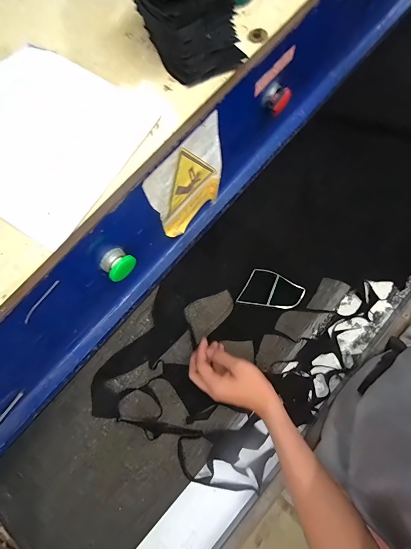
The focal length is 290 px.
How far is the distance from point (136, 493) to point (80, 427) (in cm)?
14.7

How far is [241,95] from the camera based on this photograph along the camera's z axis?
1.243 ft

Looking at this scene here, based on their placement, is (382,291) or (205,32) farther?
(382,291)

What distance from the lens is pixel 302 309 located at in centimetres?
56.3

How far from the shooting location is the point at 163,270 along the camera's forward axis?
50.1cm

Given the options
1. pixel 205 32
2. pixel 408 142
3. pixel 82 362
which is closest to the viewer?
pixel 205 32

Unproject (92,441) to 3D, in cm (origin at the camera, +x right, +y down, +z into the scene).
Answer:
(-20.4, 30.0, 53.0)

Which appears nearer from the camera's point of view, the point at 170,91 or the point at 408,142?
the point at 170,91

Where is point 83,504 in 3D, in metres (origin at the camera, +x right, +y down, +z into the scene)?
(-0.210, 0.395, 0.506)

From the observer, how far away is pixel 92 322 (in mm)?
472

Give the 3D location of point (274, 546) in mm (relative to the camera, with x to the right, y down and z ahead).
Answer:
(300, 1187, 1284)

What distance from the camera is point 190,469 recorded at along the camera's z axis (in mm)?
505

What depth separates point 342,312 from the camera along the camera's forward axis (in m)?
0.574

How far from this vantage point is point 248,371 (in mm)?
447

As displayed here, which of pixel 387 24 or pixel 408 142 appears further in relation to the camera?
pixel 408 142

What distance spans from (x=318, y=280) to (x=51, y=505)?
622 mm

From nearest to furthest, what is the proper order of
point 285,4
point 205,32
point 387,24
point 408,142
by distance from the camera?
point 205,32
point 285,4
point 387,24
point 408,142

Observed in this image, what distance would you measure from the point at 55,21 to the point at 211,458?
69.7 cm

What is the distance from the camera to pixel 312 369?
54.8cm

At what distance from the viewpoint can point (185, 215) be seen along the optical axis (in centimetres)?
47.2

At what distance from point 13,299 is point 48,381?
220 mm

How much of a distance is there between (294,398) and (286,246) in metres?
0.279

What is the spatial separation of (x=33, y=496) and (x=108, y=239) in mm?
491
